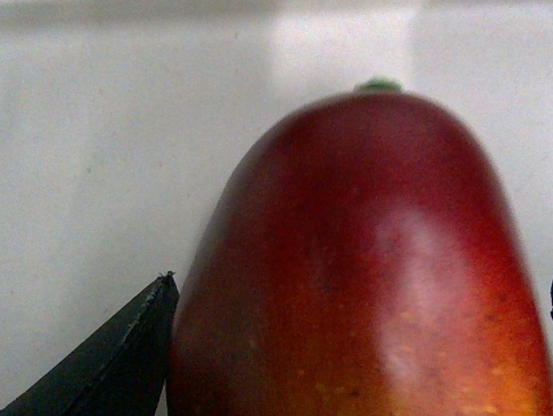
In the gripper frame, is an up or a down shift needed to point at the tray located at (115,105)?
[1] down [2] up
[2] up
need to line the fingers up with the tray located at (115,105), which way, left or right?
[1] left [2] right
[1] left
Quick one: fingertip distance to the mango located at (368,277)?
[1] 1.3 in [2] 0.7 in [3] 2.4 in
[1] 1.3 in
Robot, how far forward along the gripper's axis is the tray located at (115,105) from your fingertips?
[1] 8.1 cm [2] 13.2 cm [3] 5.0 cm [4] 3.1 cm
[3] 5.0 cm
